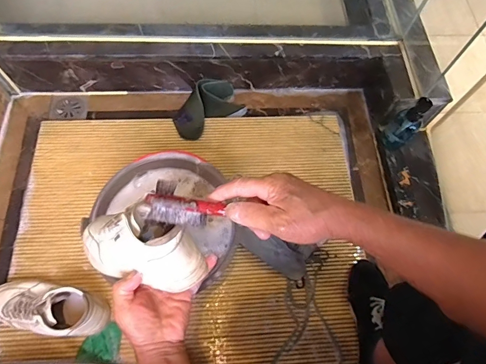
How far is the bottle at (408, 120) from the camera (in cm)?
89.4
